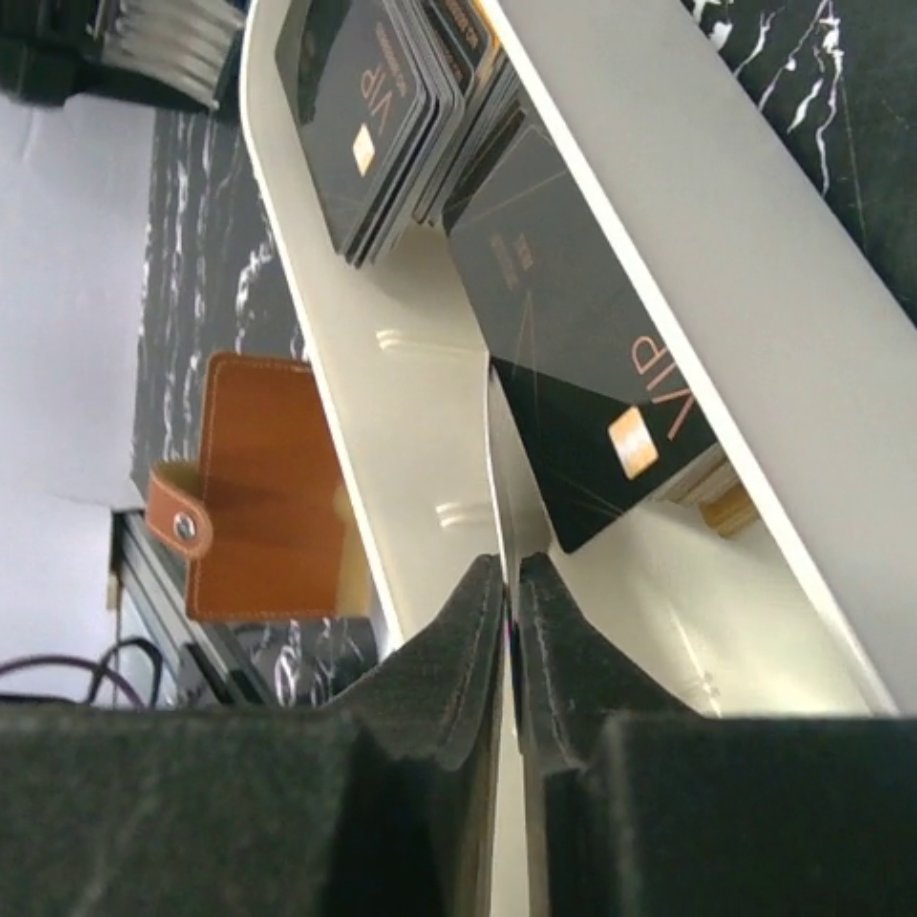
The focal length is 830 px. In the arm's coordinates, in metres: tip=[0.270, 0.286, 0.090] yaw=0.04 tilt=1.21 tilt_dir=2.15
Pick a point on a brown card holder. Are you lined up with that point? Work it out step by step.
Brown card holder: at (253, 516)
Where the gripper would land if it went straight down: (773, 557)
Gap right in the picture ≈ -0.199 m
Gap up in the picture ≈ 0.011 m
Picture right, in the arm's axes = (cos(yaw), sin(yaw)) = (cos(0.04), sin(0.04)) = (0.999, 0.040)
Picture up, in the arm's axes = (-sin(yaw), cos(yaw)) = (-0.040, 0.999)
Move = gap right × picture right + gap up × picture up = -0.199 × (0.999, 0.040) + 0.011 × (-0.040, 0.999) = (-0.199, 0.003) m
New position = tip + move = (0.270, 0.286) + (-0.199, 0.003) = (0.071, 0.289) m
Distance to move = √((-0.199)² + 0.003²) = 0.199 m
Lined up (within 0.02 m)? 0.199 ≥ 0.02, so no
